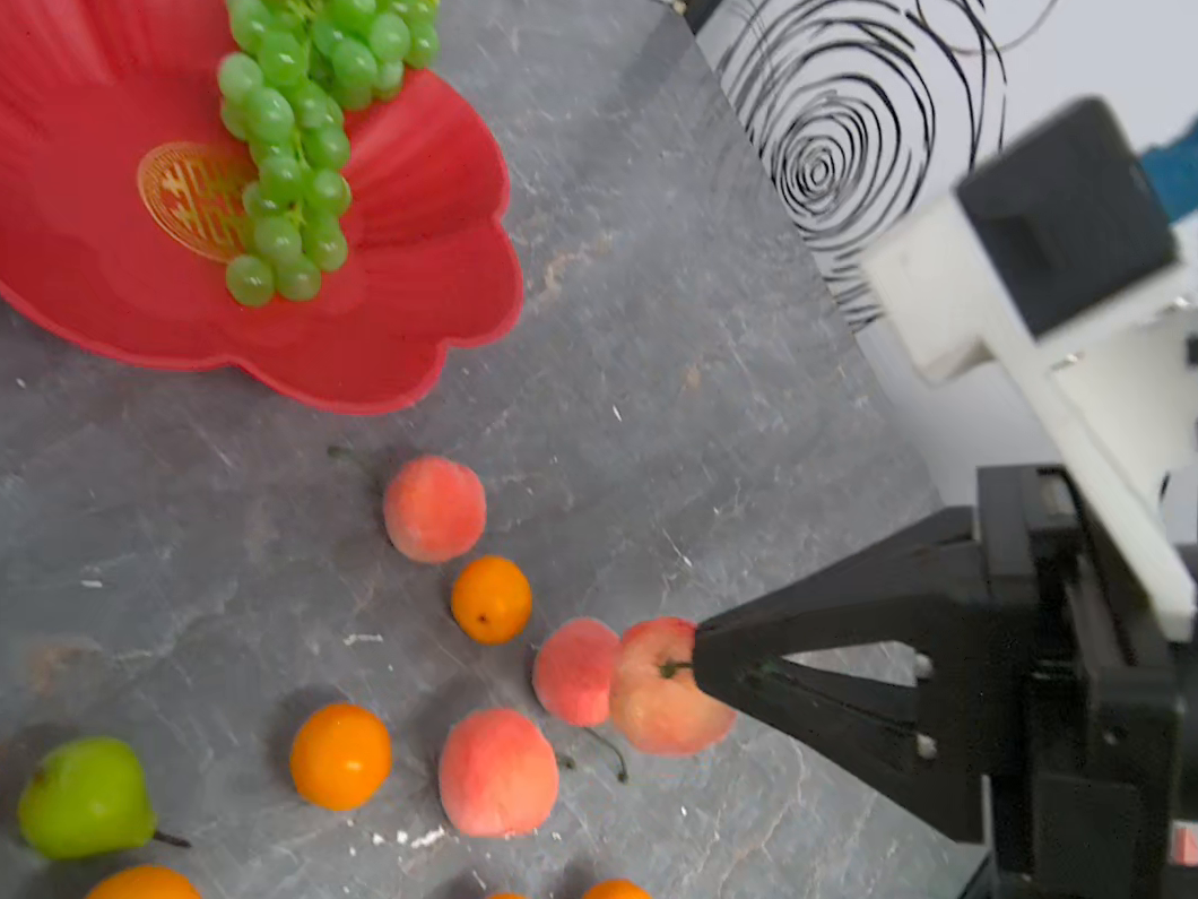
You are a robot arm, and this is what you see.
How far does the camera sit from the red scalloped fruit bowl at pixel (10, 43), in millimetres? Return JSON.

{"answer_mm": 294}

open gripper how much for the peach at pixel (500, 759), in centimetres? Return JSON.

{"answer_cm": 4.2}

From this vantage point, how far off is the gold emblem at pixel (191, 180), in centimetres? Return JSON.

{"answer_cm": 33.0}

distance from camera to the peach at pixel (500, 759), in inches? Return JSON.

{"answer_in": 10.5}

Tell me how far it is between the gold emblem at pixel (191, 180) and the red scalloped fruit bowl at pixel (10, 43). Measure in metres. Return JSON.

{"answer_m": 0.072}

